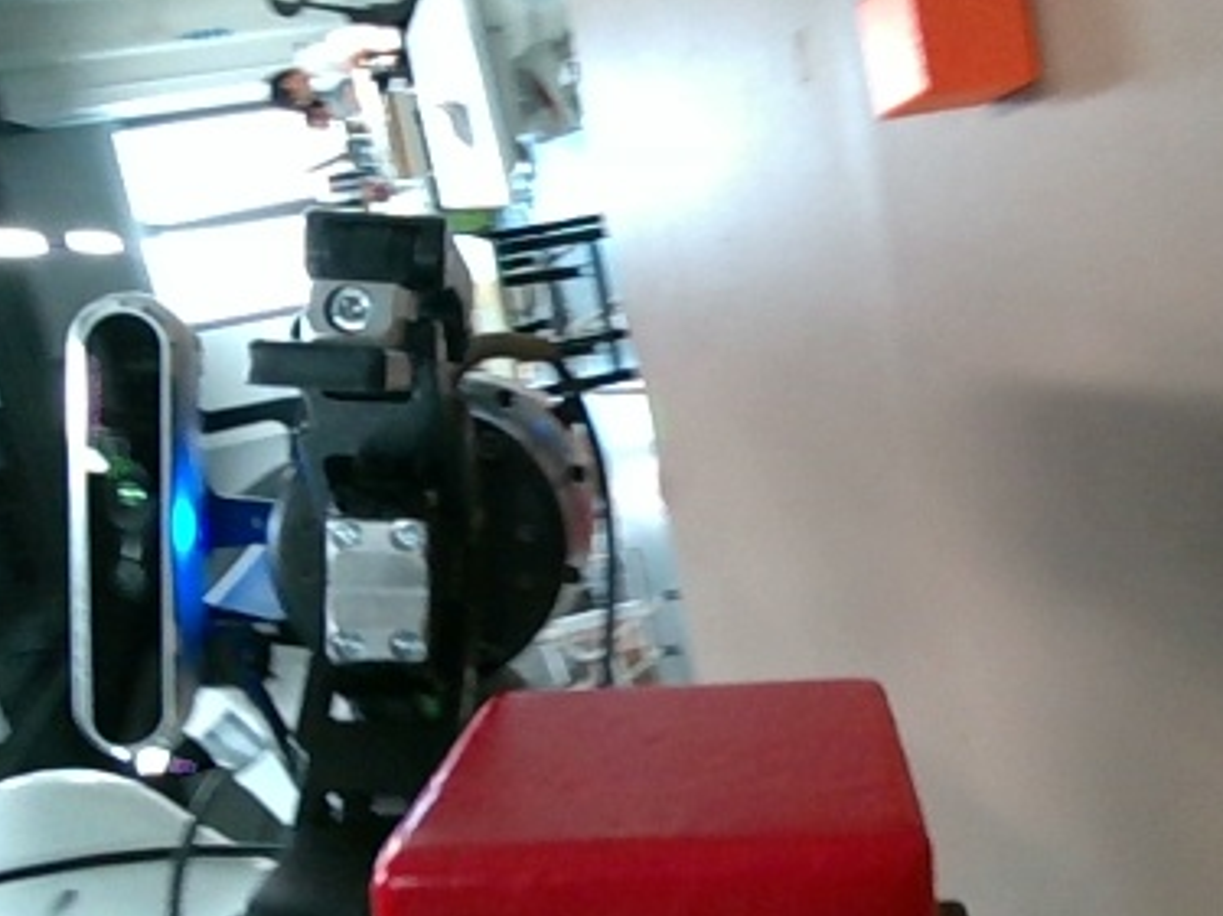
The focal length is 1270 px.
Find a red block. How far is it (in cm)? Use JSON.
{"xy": [947, 27], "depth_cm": 46.6}
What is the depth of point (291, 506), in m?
0.34
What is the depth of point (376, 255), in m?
0.32
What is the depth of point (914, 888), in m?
0.12
